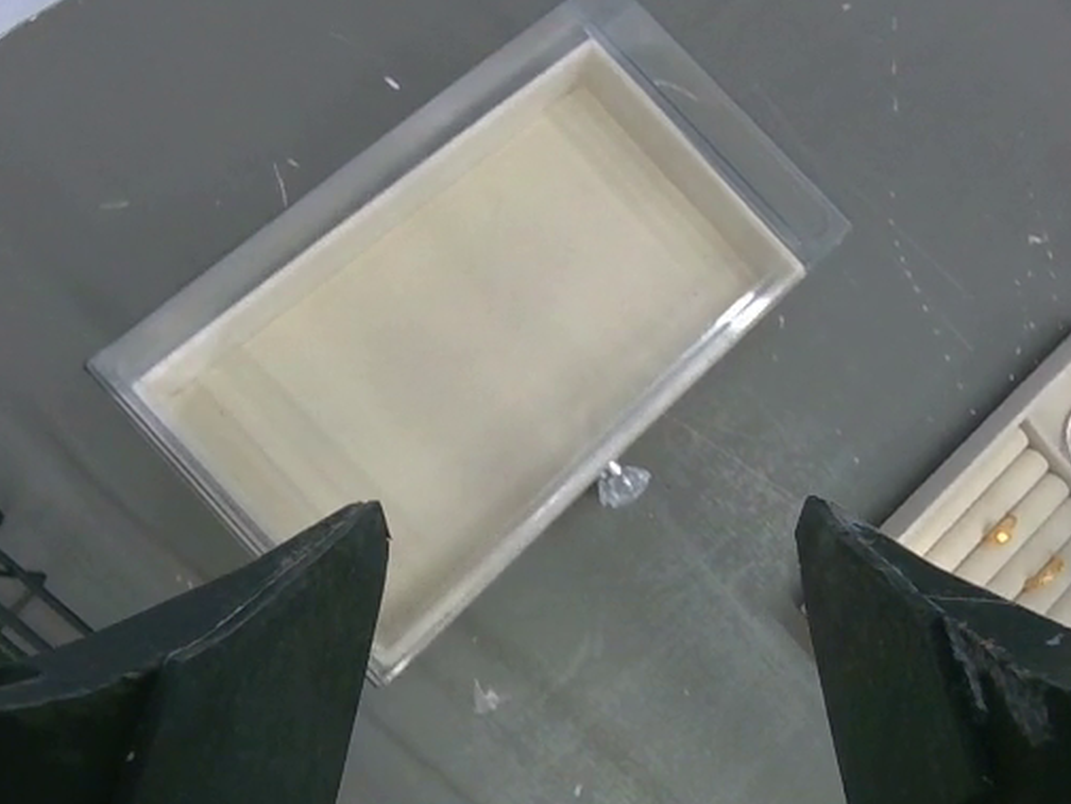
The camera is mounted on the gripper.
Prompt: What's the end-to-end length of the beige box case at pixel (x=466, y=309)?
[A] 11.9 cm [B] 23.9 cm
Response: [B] 23.9 cm

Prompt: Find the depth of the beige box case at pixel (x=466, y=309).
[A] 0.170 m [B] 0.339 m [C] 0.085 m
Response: [B] 0.339 m

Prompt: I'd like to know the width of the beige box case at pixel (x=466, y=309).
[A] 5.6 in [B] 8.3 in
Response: [A] 5.6 in

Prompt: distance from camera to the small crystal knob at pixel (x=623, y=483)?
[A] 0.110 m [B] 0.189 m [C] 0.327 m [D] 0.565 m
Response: [C] 0.327 m

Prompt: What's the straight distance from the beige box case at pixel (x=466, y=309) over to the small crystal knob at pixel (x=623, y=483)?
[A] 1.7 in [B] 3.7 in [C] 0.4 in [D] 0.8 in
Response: [B] 3.7 in

